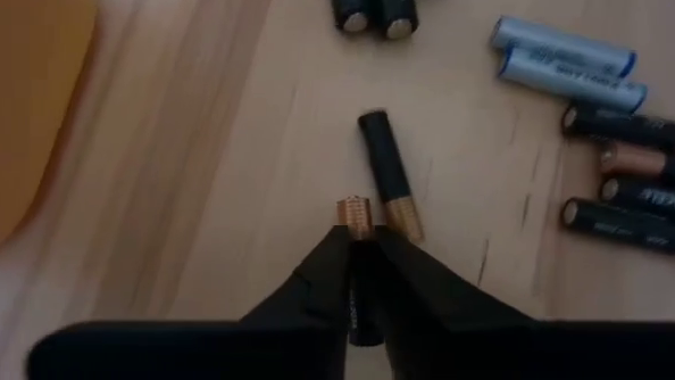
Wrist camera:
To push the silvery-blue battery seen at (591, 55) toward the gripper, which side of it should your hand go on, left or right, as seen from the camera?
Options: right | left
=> right
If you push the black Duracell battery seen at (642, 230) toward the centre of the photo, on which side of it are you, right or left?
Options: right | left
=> right
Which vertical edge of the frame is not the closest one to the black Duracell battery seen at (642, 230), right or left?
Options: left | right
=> left
